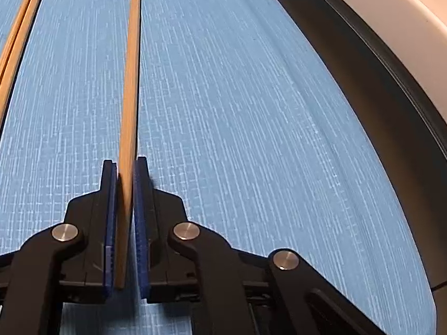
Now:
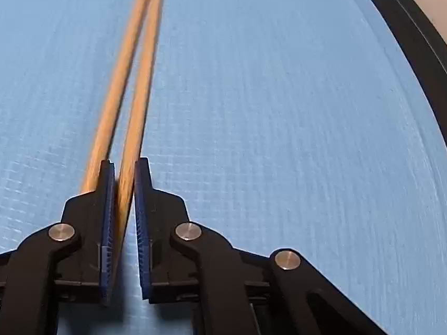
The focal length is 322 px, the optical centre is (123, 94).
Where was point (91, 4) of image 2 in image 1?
out of view
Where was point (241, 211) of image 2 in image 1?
[79, 162]
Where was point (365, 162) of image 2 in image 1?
[218, 108]
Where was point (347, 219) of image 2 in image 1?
[194, 161]
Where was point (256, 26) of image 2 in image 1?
[116, 13]
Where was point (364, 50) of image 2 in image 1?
[228, 13]
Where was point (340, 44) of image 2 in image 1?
[200, 12]
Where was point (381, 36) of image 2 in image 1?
out of view
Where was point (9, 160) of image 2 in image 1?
out of view
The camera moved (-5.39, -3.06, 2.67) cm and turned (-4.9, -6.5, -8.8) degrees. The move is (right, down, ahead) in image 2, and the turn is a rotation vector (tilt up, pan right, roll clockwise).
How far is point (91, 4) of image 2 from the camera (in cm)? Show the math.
Match in image 1: out of view, so can't triangulate
Depth by eye ~ 21.0 cm
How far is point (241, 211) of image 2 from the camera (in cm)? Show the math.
Match in image 1: (79, 162)
Lens distortion: too large to triangulate
Depth by eye ~ 11.5 cm
